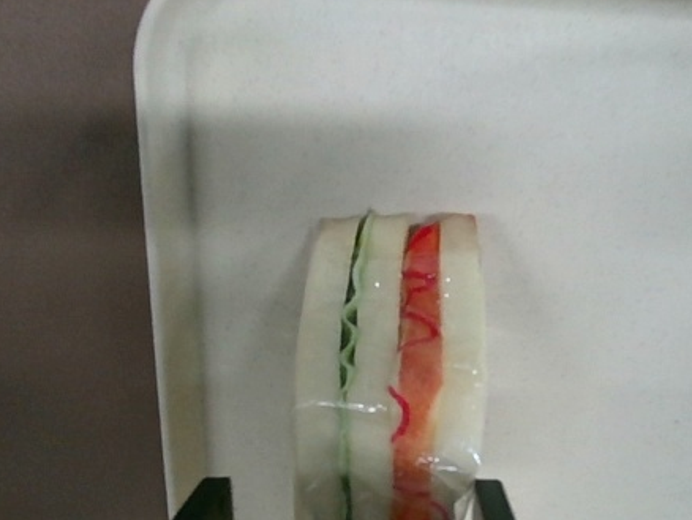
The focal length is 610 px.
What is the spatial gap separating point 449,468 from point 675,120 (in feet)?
0.405

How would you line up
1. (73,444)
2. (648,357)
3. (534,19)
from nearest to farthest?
(534,19)
(648,357)
(73,444)

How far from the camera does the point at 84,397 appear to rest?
0.697 ft

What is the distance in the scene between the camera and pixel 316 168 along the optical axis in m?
0.188

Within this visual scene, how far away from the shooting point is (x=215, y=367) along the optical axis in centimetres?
20.5

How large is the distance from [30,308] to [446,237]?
0.135 meters

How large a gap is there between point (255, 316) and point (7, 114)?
0.303ft

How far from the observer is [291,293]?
0.198 m

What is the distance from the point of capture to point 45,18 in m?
0.184

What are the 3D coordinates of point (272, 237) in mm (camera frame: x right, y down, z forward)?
(-22, -7, 194)

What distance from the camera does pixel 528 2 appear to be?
0.174m

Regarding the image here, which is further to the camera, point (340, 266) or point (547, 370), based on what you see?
point (547, 370)

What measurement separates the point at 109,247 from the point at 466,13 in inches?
5.05

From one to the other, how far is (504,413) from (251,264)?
0.098 metres

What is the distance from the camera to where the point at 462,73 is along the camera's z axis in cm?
17.9

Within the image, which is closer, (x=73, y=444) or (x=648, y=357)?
(x=648, y=357)

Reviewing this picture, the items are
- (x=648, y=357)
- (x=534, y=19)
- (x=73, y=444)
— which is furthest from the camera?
(x=73, y=444)

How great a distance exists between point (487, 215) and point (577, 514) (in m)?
0.117

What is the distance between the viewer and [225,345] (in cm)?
20.3

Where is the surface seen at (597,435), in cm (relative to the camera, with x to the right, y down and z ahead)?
(8.9, 6.2, 20.4)

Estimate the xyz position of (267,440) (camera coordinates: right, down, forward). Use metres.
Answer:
(-0.027, 0.062, 0.211)

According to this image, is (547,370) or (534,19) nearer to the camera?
(534,19)

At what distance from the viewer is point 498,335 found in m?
0.198
